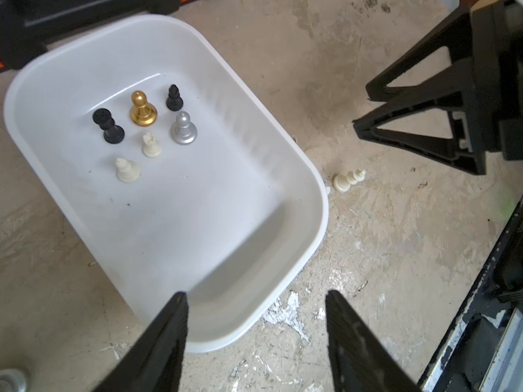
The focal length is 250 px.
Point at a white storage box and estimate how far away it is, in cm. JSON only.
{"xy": [214, 228], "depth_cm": 24.4}
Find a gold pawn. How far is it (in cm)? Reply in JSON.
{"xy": [143, 113], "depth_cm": 24.9}
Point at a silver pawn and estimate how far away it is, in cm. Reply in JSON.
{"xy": [184, 131], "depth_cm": 25.3}
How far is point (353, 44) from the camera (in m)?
0.38
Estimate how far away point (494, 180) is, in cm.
35.6
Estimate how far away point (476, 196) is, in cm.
33.8
